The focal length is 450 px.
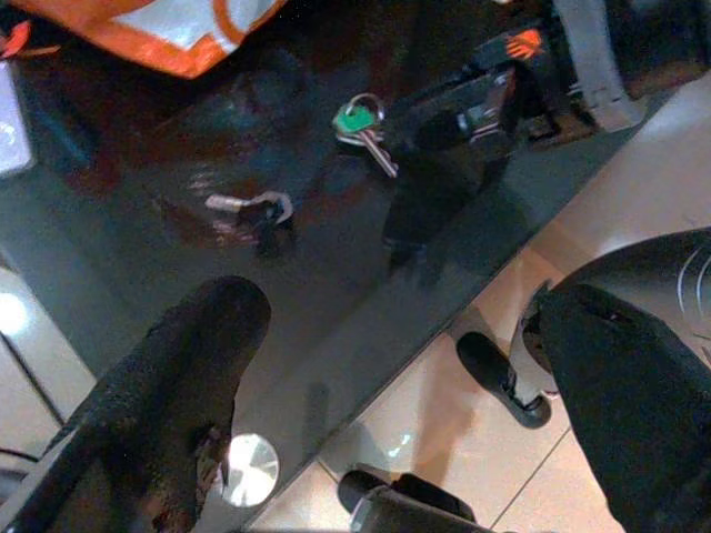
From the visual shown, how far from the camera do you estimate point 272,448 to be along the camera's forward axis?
214 millimetres

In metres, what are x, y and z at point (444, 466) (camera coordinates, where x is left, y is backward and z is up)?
(-0.139, -0.715, -0.316)

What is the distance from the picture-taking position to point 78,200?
9.86 inches

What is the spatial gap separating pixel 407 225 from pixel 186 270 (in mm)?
122

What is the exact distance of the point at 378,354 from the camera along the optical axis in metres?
0.23

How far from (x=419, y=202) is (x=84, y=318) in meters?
0.19

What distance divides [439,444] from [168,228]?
61.5cm

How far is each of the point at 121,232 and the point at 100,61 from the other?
4.69 inches

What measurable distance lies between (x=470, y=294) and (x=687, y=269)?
165mm

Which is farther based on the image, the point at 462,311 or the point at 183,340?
the point at 462,311

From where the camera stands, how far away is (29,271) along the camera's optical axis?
23.8 centimetres

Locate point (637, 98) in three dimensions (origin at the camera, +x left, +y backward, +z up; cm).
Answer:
(-9.7, -15.4, 5.9)

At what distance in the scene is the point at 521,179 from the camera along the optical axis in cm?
25.6

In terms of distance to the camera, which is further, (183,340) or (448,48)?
(448,48)

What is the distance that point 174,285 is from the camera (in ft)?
0.78

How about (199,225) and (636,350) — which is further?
(199,225)

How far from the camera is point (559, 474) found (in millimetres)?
705

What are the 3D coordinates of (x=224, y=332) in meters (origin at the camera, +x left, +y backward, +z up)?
(0.024, -0.082, -0.012)

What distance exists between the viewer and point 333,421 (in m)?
0.22

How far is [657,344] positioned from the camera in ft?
0.23

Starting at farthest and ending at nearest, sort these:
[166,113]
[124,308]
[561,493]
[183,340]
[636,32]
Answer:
1. [561,493]
2. [166,113]
3. [124,308]
4. [636,32]
5. [183,340]

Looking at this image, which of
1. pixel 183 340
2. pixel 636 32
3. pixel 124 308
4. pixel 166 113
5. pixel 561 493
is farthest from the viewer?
pixel 561 493

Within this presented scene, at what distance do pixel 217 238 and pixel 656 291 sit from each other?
0.954 feet
